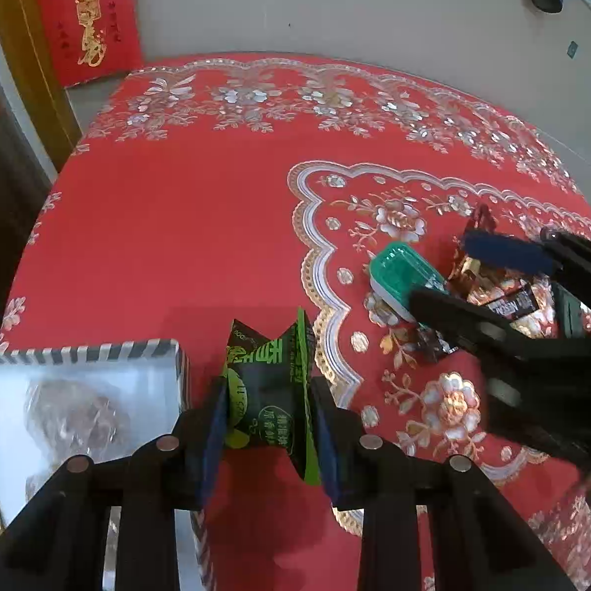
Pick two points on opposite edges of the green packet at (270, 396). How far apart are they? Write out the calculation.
Real span ≈ 2.8 cm
Opposite edges: (229, 398), (308, 396)
Span in pixels = √((308 - 229)² + (398 - 396)²) = 79 px
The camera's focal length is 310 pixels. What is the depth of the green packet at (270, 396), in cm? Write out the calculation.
Depth = focal length · real span / span in pixels = 310 · 2.8 / 79 = 11.0 cm
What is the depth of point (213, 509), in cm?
13.2
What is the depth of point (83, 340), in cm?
16.6
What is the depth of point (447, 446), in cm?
14.9
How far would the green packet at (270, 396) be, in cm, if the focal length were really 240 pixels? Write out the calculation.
Depth = focal length · real span / span in pixels = 240 · 2.8 / 79 = 8.5 cm
